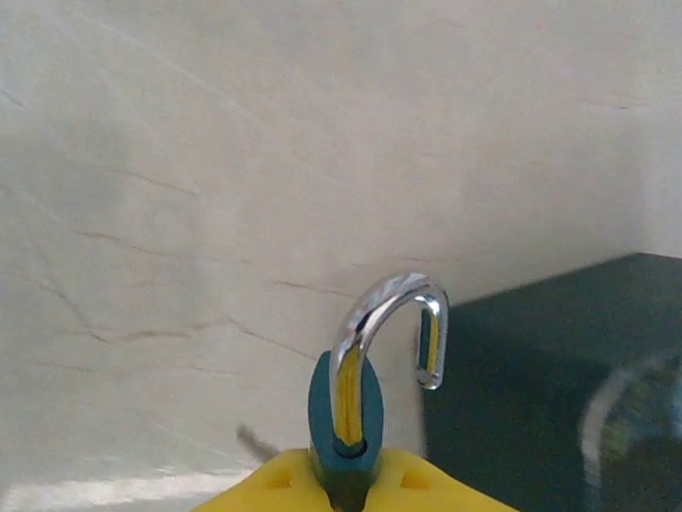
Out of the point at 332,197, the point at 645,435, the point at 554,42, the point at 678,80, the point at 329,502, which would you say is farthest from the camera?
the point at 678,80

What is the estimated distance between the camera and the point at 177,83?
142 mm

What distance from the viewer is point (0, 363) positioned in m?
0.133

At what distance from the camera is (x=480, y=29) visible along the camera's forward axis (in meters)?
0.181

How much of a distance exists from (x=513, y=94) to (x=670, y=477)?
0.128m

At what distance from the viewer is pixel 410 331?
186mm

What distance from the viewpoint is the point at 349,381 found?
7.8cm

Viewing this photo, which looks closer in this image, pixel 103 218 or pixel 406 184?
pixel 103 218

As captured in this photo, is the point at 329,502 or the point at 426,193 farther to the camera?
the point at 426,193

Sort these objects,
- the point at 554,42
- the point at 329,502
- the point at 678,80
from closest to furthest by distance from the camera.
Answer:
the point at 329,502, the point at 554,42, the point at 678,80

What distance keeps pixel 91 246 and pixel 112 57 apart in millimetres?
46

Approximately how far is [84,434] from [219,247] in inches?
2.42

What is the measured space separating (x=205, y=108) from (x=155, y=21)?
23 mm

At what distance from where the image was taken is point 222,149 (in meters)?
0.150

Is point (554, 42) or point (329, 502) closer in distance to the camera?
point (329, 502)

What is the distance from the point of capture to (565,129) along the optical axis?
20.4cm

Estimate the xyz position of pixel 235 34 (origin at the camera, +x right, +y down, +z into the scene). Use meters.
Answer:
(-0.028, -0.058, 0.147)

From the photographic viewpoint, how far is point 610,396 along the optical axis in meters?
0.121

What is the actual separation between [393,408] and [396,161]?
0.273ft

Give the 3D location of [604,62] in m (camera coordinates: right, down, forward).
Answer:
(0.099, -0.073, 0.208)

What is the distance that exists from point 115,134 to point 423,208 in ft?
0.312

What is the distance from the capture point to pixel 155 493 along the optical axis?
154 mm

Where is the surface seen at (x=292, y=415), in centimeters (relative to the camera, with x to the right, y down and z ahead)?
(-1.5, 5.0, 17.0)
